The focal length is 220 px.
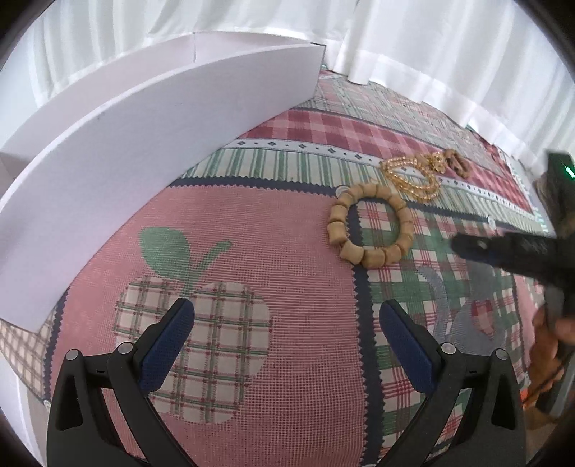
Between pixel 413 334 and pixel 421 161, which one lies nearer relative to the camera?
pixel 413 334

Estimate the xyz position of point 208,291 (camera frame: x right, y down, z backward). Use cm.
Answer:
(-5.0, 3.5, -13.6)

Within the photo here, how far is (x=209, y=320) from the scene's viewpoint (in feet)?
0.41

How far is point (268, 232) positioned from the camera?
16.6 centimetres

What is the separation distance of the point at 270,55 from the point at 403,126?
0.854 ft

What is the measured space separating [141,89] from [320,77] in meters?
0.42

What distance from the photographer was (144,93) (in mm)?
102

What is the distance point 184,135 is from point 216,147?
0.05 meters

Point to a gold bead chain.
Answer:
[413, 177]

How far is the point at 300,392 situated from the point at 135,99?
21.2cm

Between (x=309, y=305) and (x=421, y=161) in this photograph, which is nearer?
(x=309, y=305)

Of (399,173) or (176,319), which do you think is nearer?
(176,319)

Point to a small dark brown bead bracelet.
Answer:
[456,163]

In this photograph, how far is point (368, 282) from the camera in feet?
0.51

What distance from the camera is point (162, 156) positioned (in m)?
0.15

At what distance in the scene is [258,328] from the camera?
0.13 m

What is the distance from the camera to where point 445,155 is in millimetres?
284

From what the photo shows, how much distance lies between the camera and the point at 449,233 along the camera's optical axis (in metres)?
0.19

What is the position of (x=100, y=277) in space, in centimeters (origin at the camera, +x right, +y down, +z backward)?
(-14.5, 3.1, -12.6)
